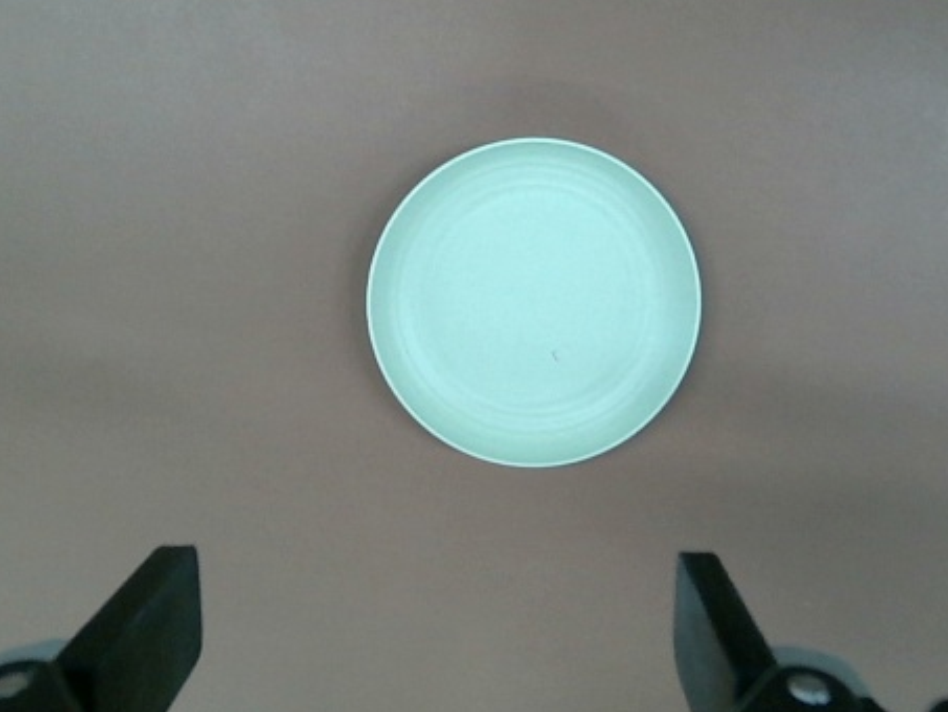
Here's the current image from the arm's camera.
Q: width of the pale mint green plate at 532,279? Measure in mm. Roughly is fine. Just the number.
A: 225
